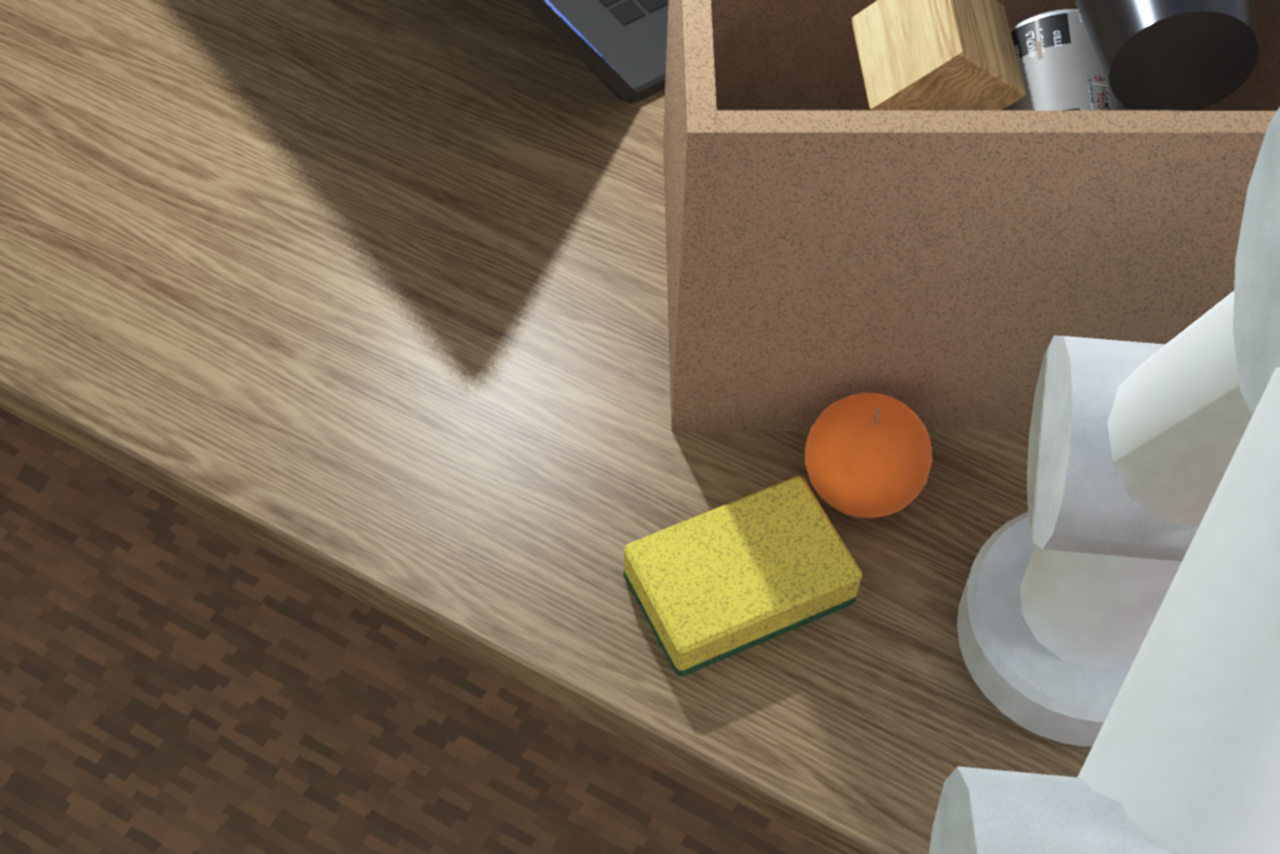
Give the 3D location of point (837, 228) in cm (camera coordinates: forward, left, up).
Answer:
(76.8, -8.6, 8.7)

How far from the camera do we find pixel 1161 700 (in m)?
0.394

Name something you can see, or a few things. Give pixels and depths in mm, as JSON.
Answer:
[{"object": "sponge", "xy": [740, 575], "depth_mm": 821}]

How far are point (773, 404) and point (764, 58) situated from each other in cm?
19.5

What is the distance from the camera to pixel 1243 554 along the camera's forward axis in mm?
395

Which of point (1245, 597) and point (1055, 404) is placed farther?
point (1055, 404)

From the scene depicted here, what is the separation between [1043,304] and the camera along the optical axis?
81.5 centimetres

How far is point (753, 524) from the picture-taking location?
2.745 feet

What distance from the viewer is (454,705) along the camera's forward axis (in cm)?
149.6

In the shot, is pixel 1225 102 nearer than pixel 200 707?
Yes

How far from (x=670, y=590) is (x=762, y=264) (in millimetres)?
157

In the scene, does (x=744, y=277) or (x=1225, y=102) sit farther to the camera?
(x=1225, y=102)

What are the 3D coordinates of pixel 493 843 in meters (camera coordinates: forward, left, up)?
(1.429, 0.119, -0.339)

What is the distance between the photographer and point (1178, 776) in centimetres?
38.3

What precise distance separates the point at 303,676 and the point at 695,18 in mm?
906

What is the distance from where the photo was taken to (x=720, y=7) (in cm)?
91.0

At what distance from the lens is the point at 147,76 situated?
3.390 feet

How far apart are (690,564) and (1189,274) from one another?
0.866 ft
